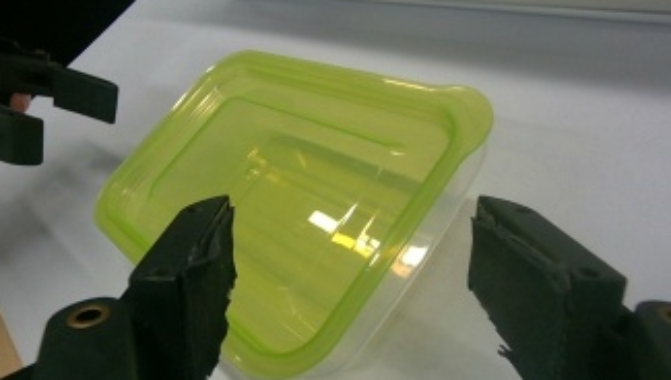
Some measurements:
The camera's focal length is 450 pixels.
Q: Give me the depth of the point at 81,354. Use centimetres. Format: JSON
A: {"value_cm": 5.9}
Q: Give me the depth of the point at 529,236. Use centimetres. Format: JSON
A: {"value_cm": 8.0}
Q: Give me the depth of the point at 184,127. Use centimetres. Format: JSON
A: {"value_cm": 21.8}
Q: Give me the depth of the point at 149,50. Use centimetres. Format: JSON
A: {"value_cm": 39.6}
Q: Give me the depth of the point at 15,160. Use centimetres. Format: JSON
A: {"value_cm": 19.1}
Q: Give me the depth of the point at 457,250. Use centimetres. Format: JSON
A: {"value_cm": 17.7}
